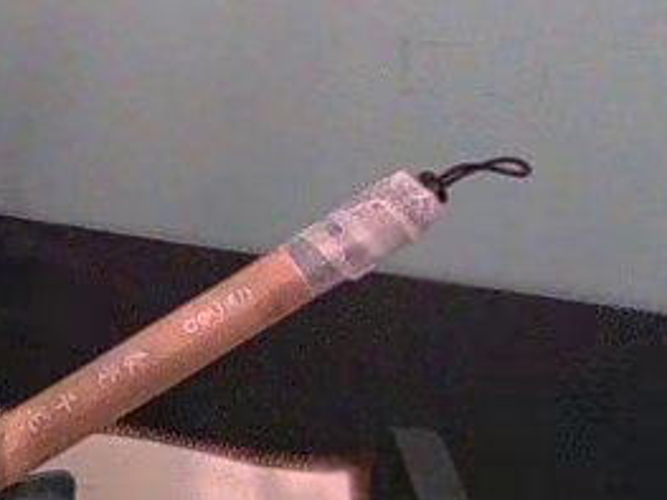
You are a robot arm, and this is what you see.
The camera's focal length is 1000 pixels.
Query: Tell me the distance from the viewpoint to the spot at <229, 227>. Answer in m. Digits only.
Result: 0.494
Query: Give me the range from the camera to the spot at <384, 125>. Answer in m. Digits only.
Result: 0.476
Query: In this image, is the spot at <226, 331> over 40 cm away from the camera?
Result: No
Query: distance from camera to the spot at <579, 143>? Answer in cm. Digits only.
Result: 48.7
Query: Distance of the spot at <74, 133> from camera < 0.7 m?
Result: Yes
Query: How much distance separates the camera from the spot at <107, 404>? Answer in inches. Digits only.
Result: 8.3
